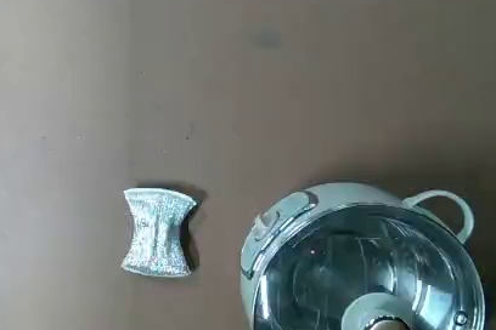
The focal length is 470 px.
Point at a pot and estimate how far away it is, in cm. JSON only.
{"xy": [351, 268], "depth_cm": 59.6}
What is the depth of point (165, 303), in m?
0.639
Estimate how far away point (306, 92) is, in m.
0.591
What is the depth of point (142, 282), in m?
0.637
